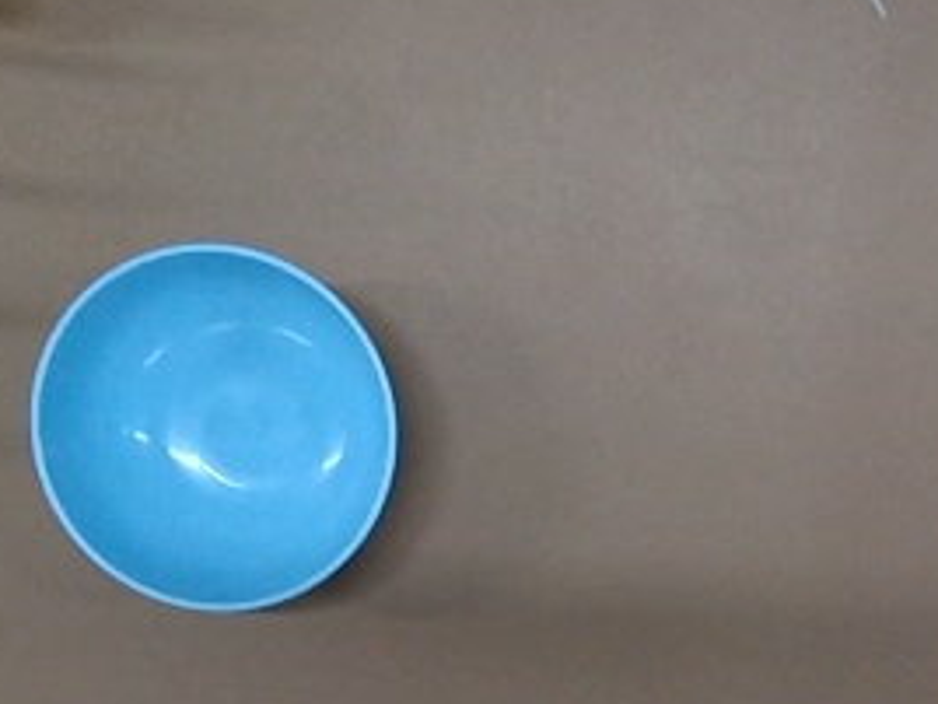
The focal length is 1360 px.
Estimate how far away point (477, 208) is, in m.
0.535
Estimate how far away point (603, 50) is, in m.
0.526
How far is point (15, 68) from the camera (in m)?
0.528
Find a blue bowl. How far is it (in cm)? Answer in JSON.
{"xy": [215, 418], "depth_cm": 53.5}
